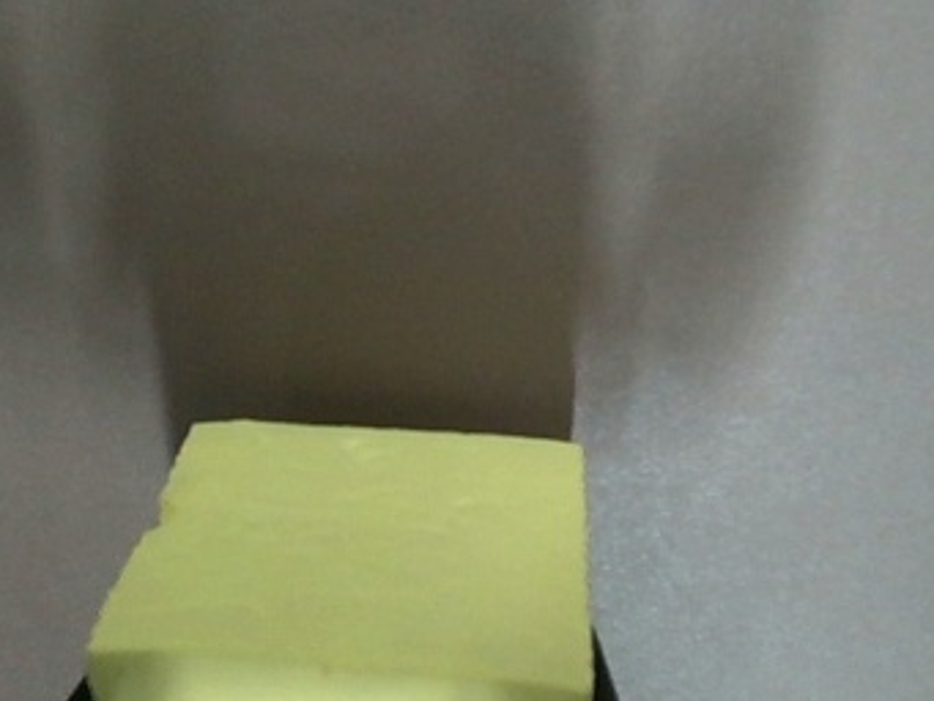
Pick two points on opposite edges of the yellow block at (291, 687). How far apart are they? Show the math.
Real size ≈ 5.8 cm
Opposite edges: (94, 687), (590, 687)
Size in pixels = 590 − 94 = 496 px
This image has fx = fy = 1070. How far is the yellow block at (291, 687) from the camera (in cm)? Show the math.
Distance = focal length × real size ÷ size in pixels = 1070 × 5.8 ÷ 496 = 12.5 cm
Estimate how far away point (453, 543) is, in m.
0.143
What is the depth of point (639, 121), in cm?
16.1
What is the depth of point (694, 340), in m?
0.171
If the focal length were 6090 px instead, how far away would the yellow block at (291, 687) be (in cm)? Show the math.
Distance = focal length × real size ÷ size in pixels = 6090 × 5.8 ÷ 496 = 71.2 cm
